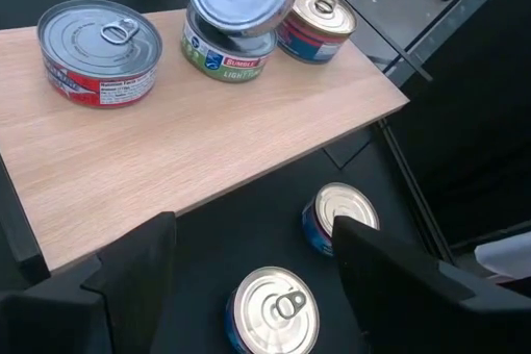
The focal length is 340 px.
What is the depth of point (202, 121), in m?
0.273
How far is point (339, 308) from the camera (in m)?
0.379
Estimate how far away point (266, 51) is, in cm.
29.5
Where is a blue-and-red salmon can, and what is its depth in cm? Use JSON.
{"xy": [318, 26], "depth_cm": 33.0}
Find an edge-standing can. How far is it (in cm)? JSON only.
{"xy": [338, 201], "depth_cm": 40.8}
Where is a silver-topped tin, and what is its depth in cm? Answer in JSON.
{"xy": [100, 41], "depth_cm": 24.7}
